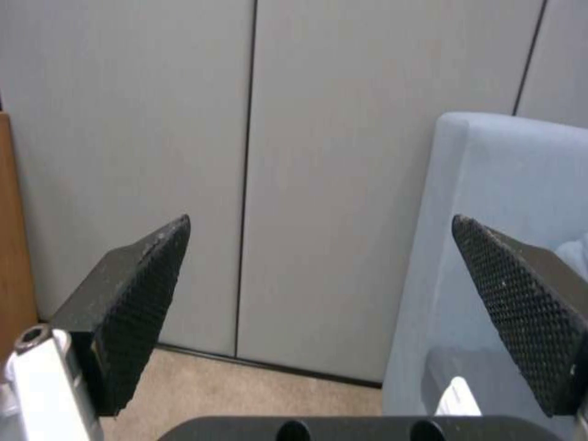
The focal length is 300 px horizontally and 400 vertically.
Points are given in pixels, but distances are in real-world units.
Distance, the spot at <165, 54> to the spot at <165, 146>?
0.147 m
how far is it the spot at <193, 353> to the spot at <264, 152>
0.486 m
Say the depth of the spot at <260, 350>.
0.820 m
